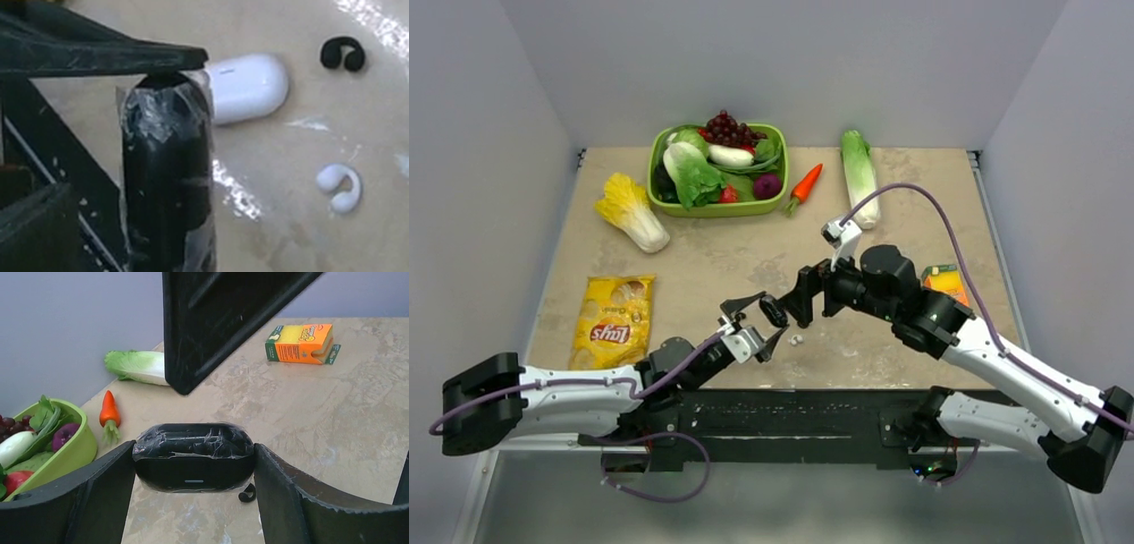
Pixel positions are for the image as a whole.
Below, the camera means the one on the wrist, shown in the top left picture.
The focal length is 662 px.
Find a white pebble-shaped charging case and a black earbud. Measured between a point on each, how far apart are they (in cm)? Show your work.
White pebble-shaped charging case: at (247, 88), depth ≈ 39.7 cm
Black earbud: at (342, 56), depth ≈ 40.0 cm
Gap in the image plane ≈ 6.1 cm
Depth gap = 40.0 - 39.7 = 0.3 cm
Straight-line distance = √(gap in the image plane² + depth gap²) = √(6.1² + 0.3²) = 6.1 cm
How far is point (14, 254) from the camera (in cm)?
11.1
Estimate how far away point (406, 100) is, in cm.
38.2
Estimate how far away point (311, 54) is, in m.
0.41
